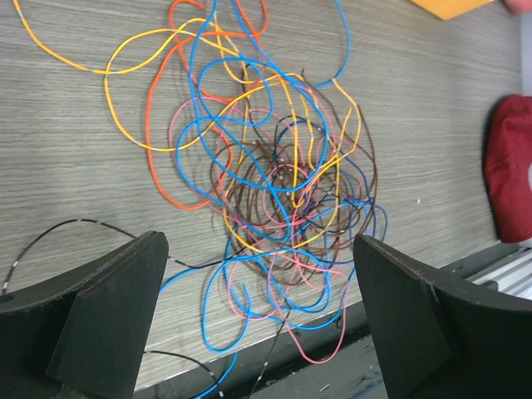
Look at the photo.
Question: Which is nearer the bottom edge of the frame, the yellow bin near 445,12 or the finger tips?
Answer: The finger tips are closer to the bottom edge than the yellow bin near 445,12.

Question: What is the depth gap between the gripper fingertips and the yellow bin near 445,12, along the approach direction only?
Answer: Roughly 37.4 centimetres ahead of the tips.

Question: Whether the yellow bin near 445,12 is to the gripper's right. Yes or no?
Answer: Yes

